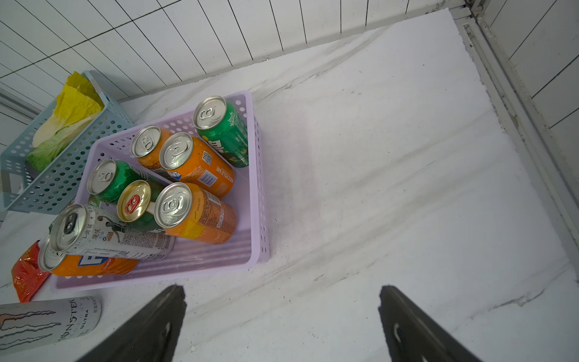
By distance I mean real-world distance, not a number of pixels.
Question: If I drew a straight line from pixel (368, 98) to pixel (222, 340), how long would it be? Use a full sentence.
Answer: A string stretched from pixel (368, 98) to pixel (222, 340) would measure 42.6 cm.

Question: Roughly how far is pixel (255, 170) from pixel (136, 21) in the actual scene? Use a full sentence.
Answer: As the crow flies, pixel (255, 170) to pixel (136, 21) is 44.8 cm.

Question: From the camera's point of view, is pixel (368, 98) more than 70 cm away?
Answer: No

